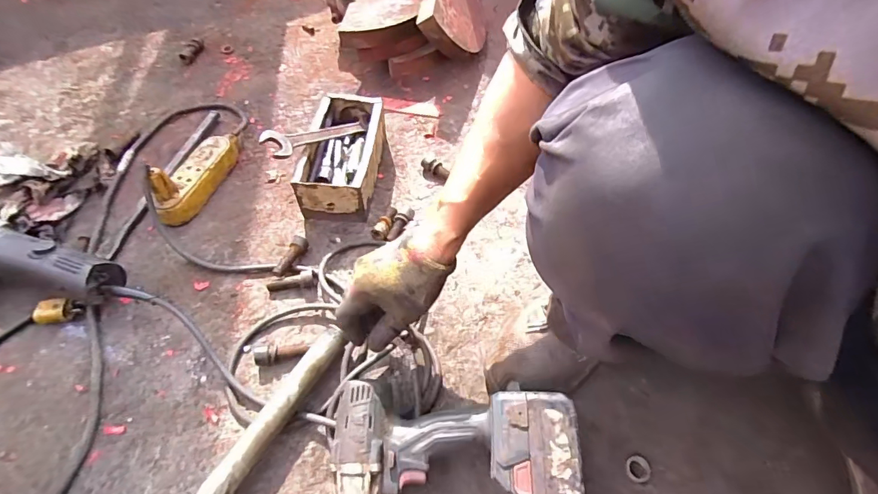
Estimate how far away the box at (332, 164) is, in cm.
71.4
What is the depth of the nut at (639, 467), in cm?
48.2
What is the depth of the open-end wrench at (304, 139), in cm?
68.0
